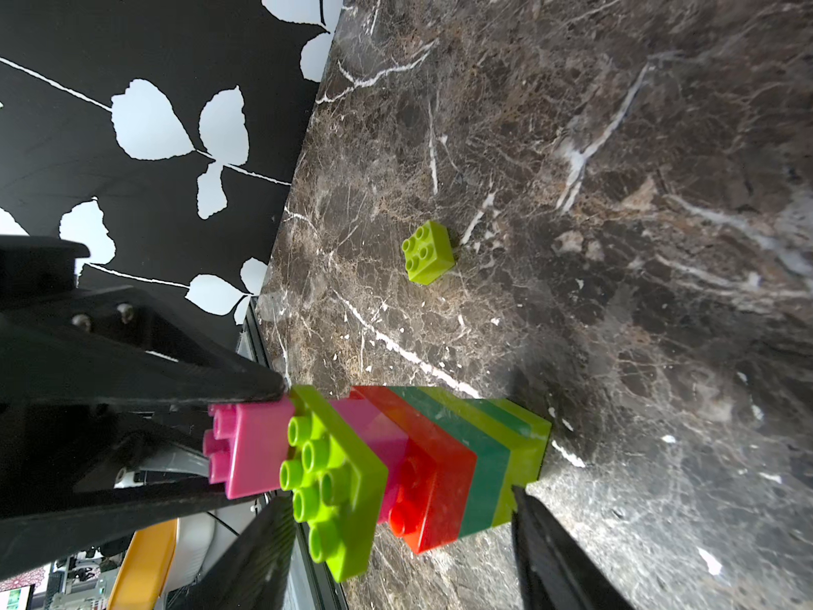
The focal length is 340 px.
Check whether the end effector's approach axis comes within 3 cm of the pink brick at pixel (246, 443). no
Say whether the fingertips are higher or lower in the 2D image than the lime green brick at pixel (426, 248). lower
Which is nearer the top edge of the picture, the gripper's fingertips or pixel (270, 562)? the gripper's fingertips
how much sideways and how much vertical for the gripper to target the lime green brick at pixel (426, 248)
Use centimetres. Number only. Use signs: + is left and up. [-1.7, +1.8]
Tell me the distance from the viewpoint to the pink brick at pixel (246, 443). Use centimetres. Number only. 12.0
